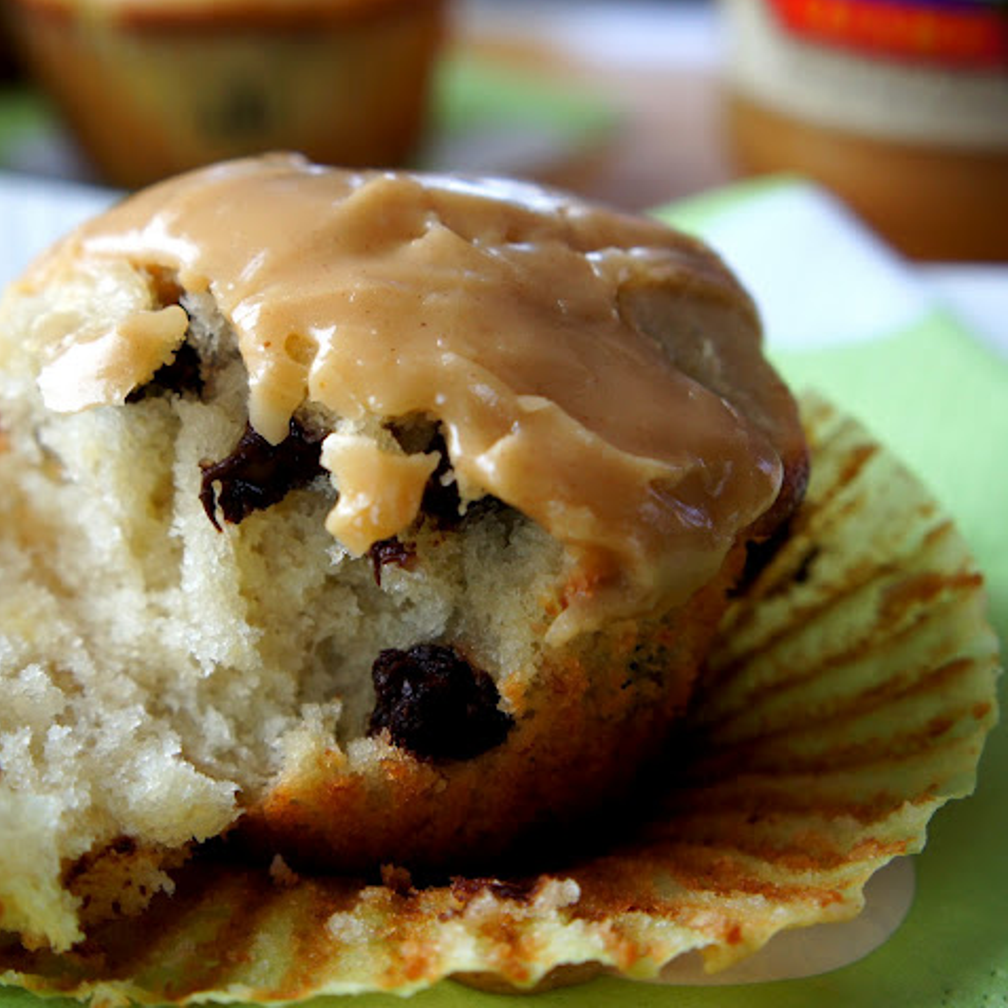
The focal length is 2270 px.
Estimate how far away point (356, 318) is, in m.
0.167
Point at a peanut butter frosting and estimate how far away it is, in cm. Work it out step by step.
Pixel: (476, 353)
Edge pixels: (77, 233), (793, 468)
Apparent size = √((793 - 77)² + (468 - 233)²) = 754 px
Physical size ≈ 5.7 cm
Depth = focal length · physical size / apparent size = 2270 · 5.7 / 754 = 17.2 cm
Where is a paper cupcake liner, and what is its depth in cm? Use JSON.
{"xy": [719, 814], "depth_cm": 18.4}
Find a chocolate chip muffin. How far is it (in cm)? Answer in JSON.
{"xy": [258, 554], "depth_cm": 17.6}
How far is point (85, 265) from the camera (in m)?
0.184
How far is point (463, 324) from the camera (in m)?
0.168
